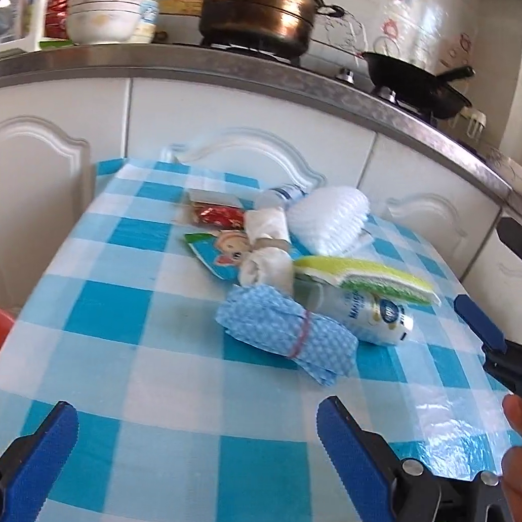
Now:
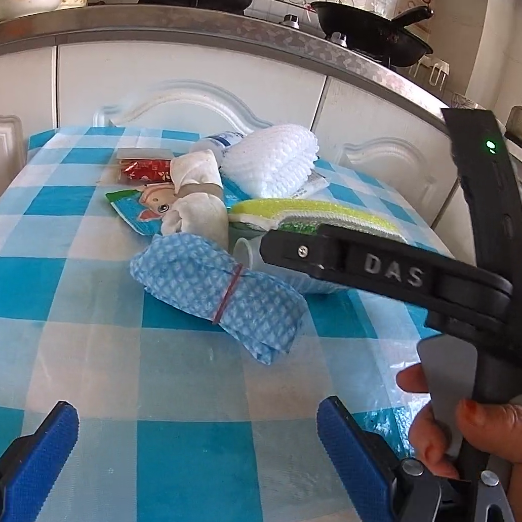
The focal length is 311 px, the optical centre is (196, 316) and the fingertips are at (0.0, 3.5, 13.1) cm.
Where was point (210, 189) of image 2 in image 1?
[281, 244]
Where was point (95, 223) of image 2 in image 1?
[175, 261]
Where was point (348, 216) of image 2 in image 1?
[394, 276]
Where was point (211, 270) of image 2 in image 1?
[289, 316]
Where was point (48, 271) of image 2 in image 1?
[136, 300]
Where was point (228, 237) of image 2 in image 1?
[293, 287]
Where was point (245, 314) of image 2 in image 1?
[317, 349]
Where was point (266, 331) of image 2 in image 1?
[332, 361]
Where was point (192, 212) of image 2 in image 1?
[268, 265]
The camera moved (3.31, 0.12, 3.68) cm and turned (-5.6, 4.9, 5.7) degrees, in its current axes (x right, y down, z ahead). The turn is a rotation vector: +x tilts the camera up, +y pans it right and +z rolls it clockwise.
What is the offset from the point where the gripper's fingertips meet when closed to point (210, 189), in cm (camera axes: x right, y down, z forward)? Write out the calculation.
Same point in image 1: (281, 244)
Lens distortion: too large to triangulate
Estimated depth: about 21.4 cm
Right of the camera: about 1.0 cm
Down from the camera: about -9.4 cm
Offset = (right, down, depth) - fingertips = (1.0, -9.4, 21.4) - (0.0, 3.5, 13.1) = (1.0, -12.9, 8.3) cm
Would the fingertips close on that exact spot? no
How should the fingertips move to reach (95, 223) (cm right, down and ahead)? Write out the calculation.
Same point in image 1: (175, 261)
Lens distortion: too large to triangulate
Estimated depth: about 23.2 cm
Right of the camera: about -8.1 cm
Down from the camera: about -7.5 cm
Offset = (right, down, depth) - fingertips = (-8.1, -7.5, 23.2) - (0.0, 3.5, 13.1) = (-8.1, -11.0, 10.1) cm
Would the fingertips close on that exact spot? no
